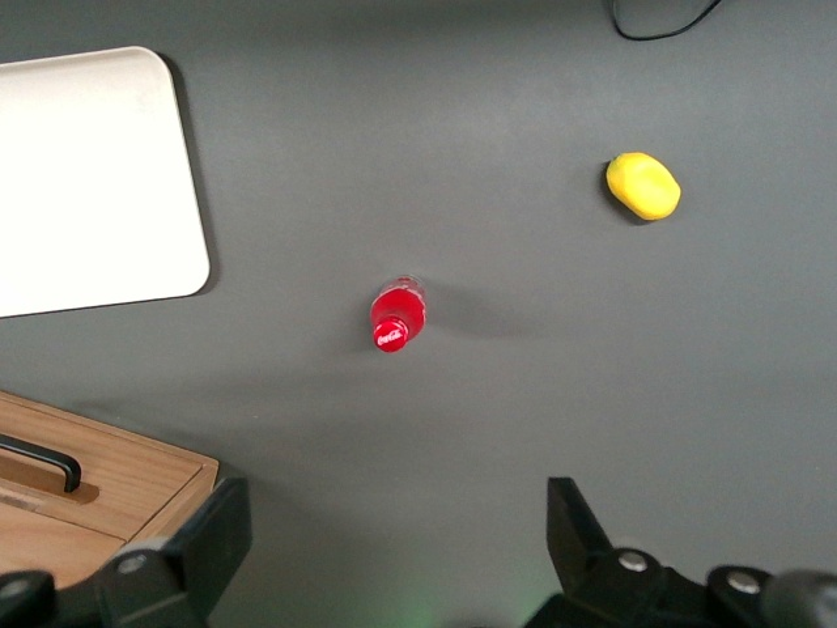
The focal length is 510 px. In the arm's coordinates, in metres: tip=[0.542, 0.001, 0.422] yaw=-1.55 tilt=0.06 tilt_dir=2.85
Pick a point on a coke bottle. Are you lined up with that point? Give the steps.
Coke bottle: pixel (396, 314)
Going straight down, the gripper lands at: (424, 294)
Error right in the image ≈ -0.023 m
Error up in the image ≈ -0.005 m
Image right, in the arm's axes = (cos(yaw), sin(yaw)) = (cos(-1.55), sin(-1.55)) = (0.021, -1.000)
Image up, in the arm's axes = (-sin(yaw), cos(yaw)) = (1.000, 0.021)
Move = error right · image right + error up · image up = -0.023 · (0.021, -1.000) + (-0.005) · (1.000, 0.021) = (-0.005, 0.023) m
Goal = tip + move = (0.542, 0.001) + (-0.005, 0.023) = (0.537, 0.024) m
Length of the move = √((-0.005)² + 0.023²) = 0.024 m
Lined up (within 0.02 m)? 0.024 ≥ 0.02, so no
